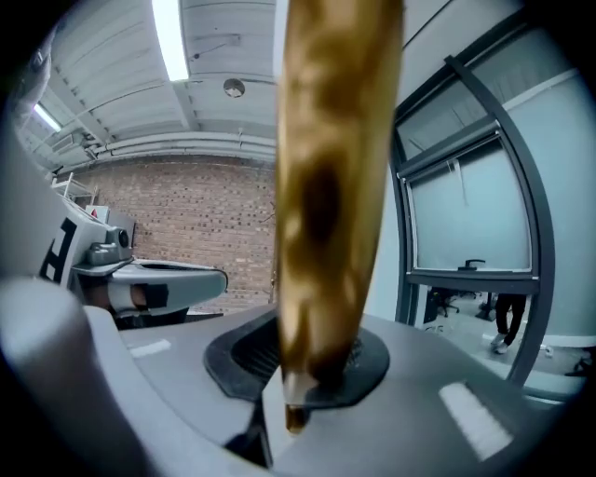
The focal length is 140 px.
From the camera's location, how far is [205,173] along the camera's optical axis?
1.559m

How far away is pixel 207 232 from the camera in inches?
59.58

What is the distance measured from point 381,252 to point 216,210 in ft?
5.872

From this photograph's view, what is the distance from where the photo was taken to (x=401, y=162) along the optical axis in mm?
1022

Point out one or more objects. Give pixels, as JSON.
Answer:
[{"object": "hanger", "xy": [329, 196]}]

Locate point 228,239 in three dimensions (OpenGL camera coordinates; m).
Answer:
(-0.884, -0.032, -1.582)

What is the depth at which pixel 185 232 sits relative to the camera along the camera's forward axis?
1.430 m

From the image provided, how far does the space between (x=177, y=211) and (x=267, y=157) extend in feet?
4.617

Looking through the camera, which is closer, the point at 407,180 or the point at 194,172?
the point at 407,180

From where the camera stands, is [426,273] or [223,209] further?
[223,209]

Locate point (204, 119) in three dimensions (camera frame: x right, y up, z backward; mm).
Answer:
(-1277, 1539, -1298)

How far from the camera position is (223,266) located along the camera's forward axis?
153.0 cm

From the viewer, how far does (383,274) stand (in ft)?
2.808

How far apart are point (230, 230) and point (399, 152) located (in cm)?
200.7

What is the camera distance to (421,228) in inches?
33.09

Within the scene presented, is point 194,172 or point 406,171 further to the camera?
point 194,172

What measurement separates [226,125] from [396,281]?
2.551m

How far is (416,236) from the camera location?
0.872m
